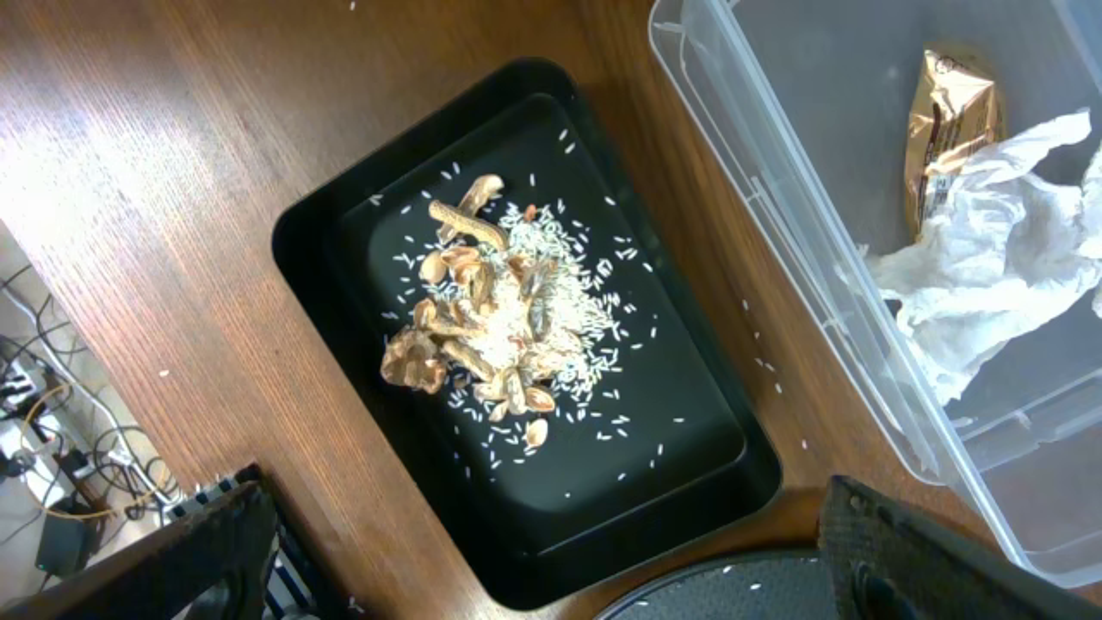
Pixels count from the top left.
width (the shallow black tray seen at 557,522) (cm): 19.3
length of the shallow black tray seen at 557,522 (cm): 28.3
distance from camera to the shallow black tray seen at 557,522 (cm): 36.3
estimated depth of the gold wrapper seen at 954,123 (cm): 27.0
